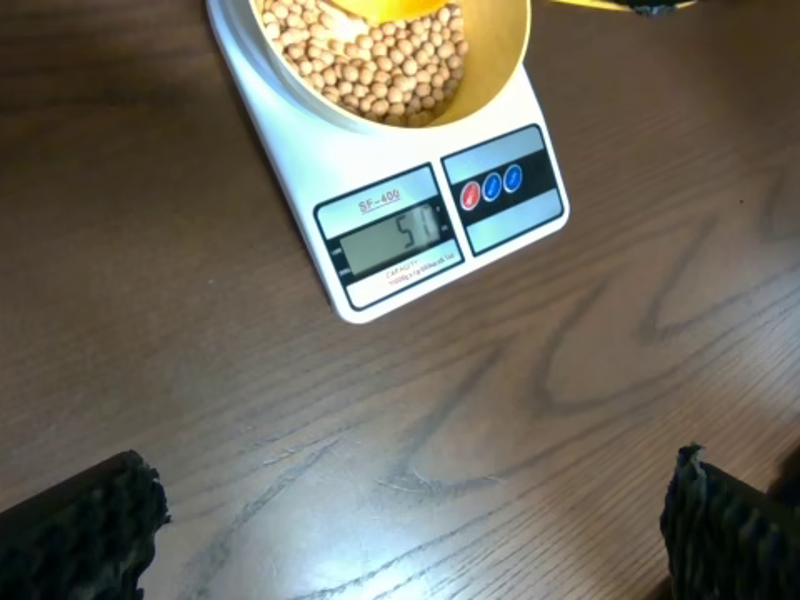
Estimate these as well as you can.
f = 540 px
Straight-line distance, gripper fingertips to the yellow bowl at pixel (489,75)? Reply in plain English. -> Distance from the fingertips to the yellow bowl at pixel (489,75): 21 cm.
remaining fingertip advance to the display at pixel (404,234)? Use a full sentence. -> Counting only the direction the gripper points, the display at pixel (404,234) is ahead of the jaw tips by 19 cm.
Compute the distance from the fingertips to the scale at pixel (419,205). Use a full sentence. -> From the fingertips, the distance to the scale comes to 20 cm.
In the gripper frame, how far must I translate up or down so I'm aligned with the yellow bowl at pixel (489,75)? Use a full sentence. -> For the arm to point straight at the yellow bowl at pixel (489,75), its up/down shift in the gripper's frame is 6 cm up.
